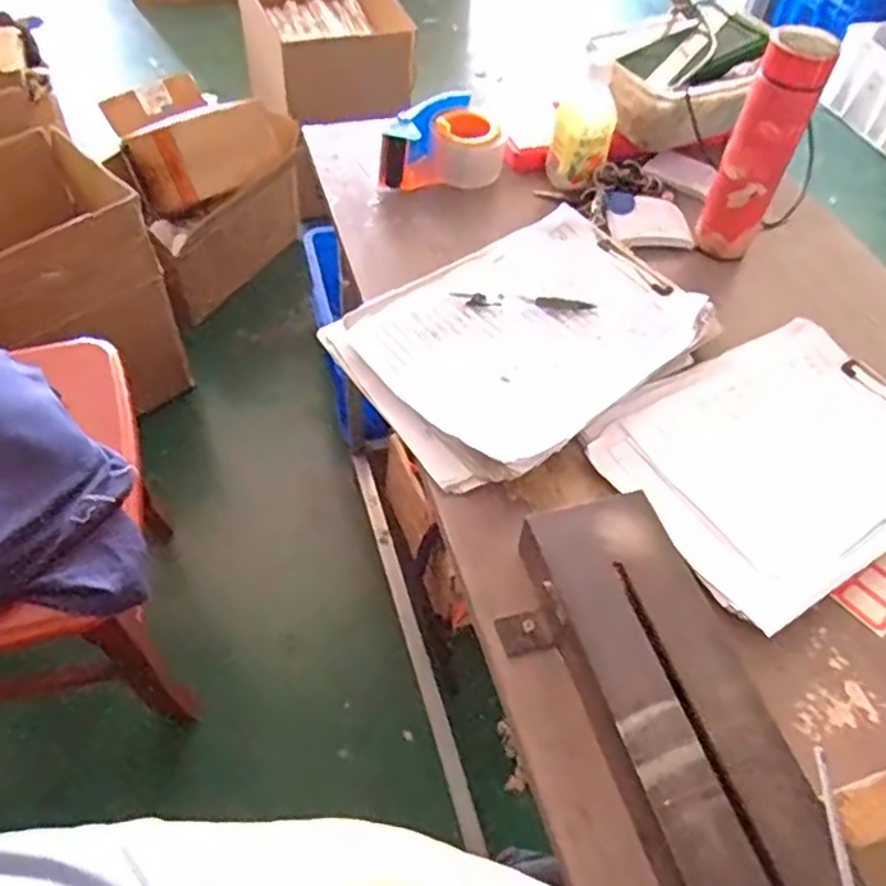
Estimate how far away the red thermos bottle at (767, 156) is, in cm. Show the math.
Edges: (812, 27), (718, 258)
True size ≈ 26.0 cm
Apparent size = √((812 − 718)² + (258 − 27)²) = 249 px
Focal length ≈ 720 px
Depth = focal length × true size / apparent size = 720 × 26.0 / 249 = 75.2 cm
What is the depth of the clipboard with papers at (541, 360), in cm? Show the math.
Edges: (439, 489), (702, 294)
True size ≈ 31.6 cm
Apparent size = √((702 − 439)² + (489 − 294)²) = 327 px
Depth = focal length × true size / apparent size = 720 × 31.6 / 327 = 69.6 cm
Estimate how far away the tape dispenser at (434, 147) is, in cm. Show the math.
Edges: (381, 141), (505, 141)
True size ≈ 15.0 cm
Apparent size = 505 − 381 = 124 px
Depth = focal length × true size / apparent size = 720 × 15.0 / 124 = 87.1 cm
